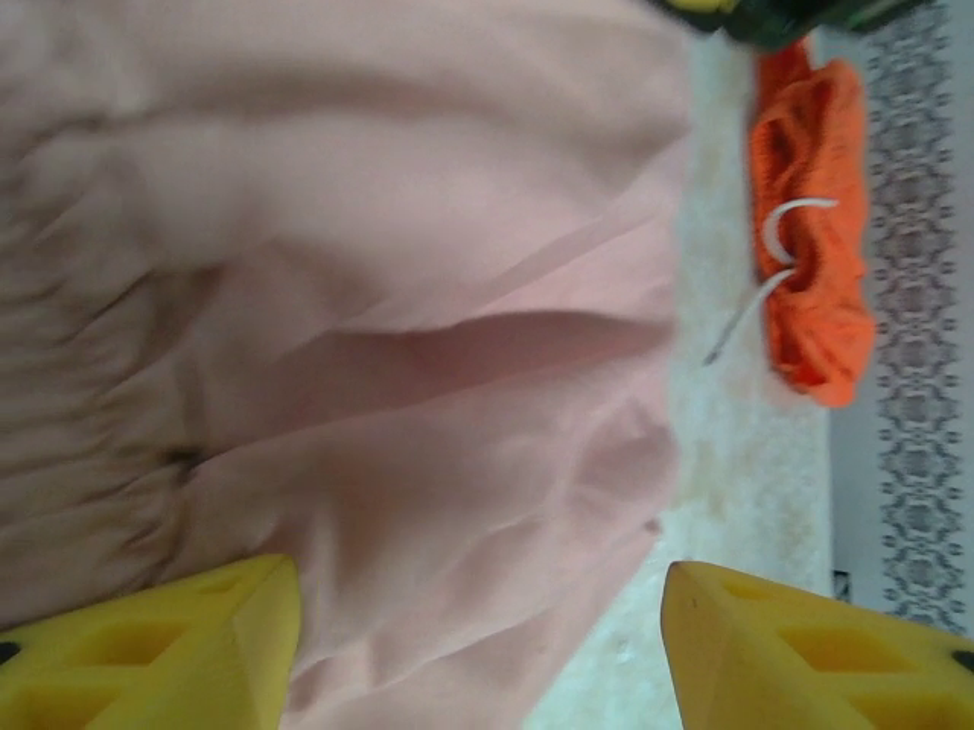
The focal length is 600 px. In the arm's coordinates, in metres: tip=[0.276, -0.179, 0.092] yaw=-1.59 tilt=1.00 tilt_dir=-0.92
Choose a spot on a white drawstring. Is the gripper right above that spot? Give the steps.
White drawstring: pixel (769, 231)
Going straight down, the gripper lands at: (232, 531)
Gap right in the picture ~ 0.388 m
Gap up in the picture ~ 0.169 m
Picture right, in the arm's axes = (cos(yaw), sin(yaw)) = (cos(-1.59), sin(-1.59)) = (-0.019, -1.000)
Picture up, in the arm's axes = (-sin(yaw), cos(yaw)) = (1.000, -0.019)
Move = gap right * picture right + gap up * picture up = 0.388 * (-0.019, -1.000) + 0.169 * (1.000, -0.019) = (0.162, -0.391) m
Goal = tip + move = (0.276, -0.179) + (0.162, -0.391) = (0.438, -0.570) m
Length of the move = sqrt(0.162**2 + (-0.391)**2) = 0.423 m
Lined up (within 0.02 m)? 0.423 >= 0.02, so no
